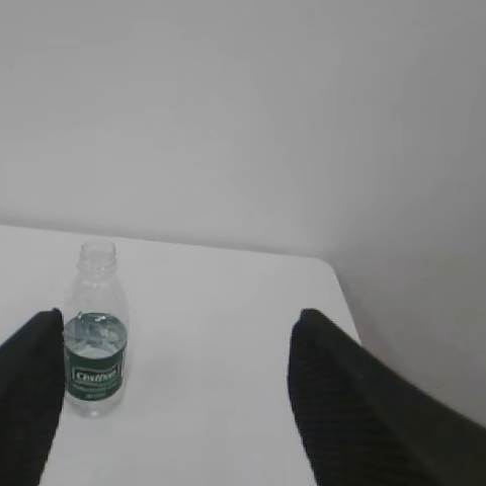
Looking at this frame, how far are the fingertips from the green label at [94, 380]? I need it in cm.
34.2 centimetres
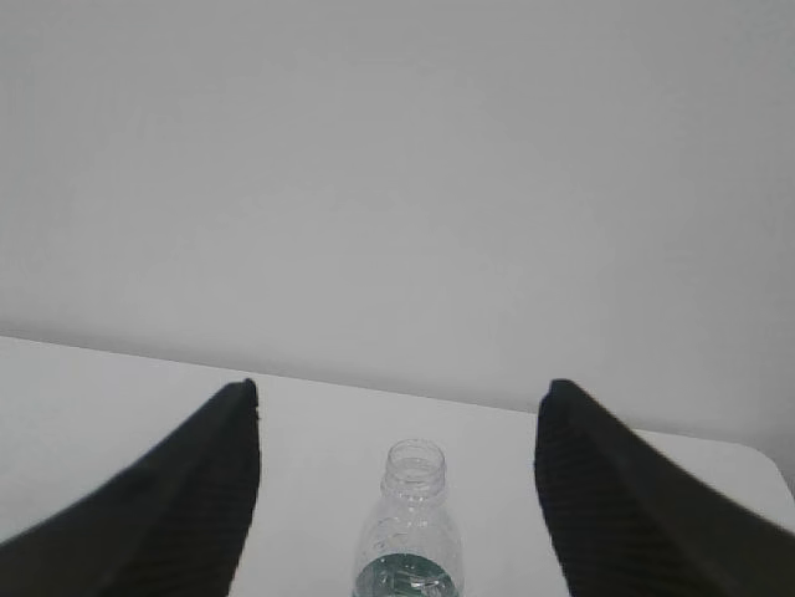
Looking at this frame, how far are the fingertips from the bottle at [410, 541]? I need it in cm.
21.1 centimetres
